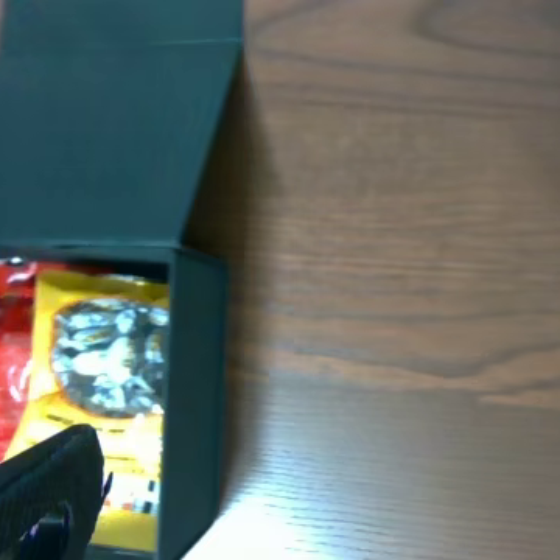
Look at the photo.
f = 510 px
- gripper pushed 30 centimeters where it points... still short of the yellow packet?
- no
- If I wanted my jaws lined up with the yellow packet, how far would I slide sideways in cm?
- left: 14.9 centimeters
